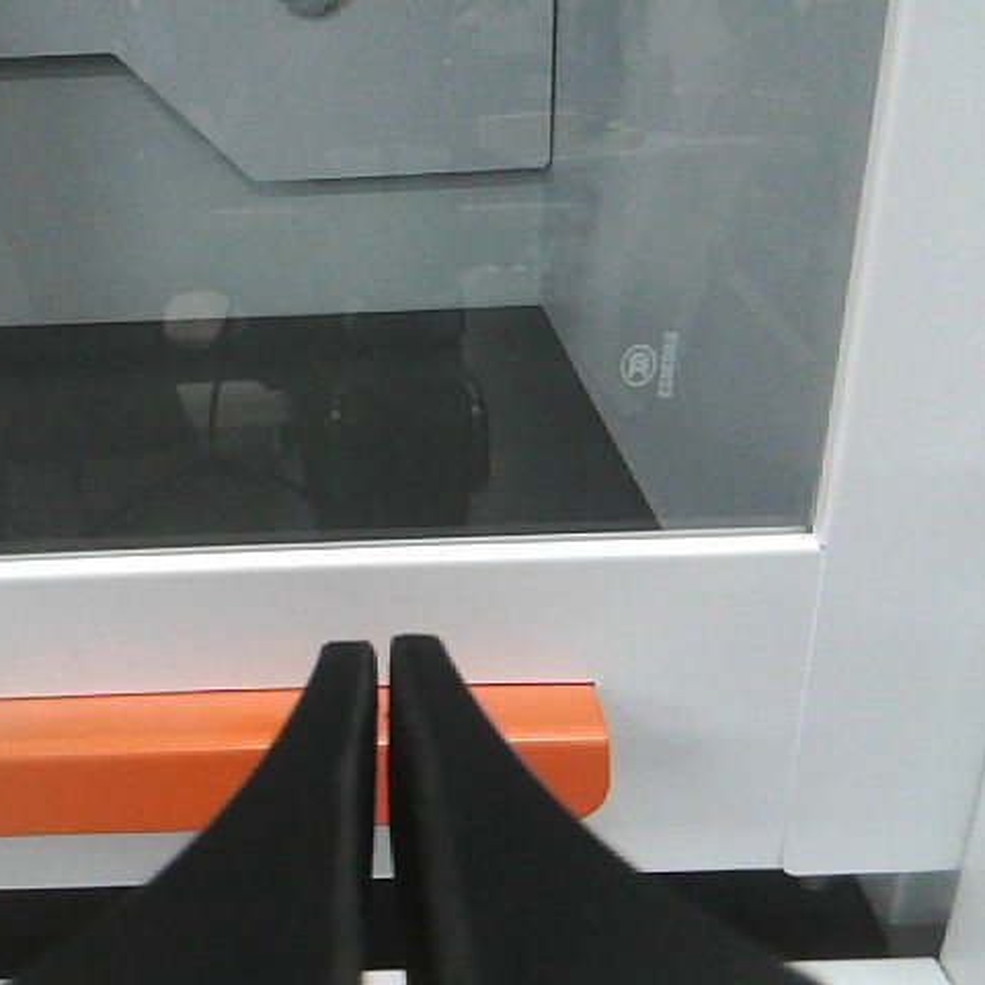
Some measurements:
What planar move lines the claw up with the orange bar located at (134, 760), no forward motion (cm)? left: 5.8 and down: 8.7
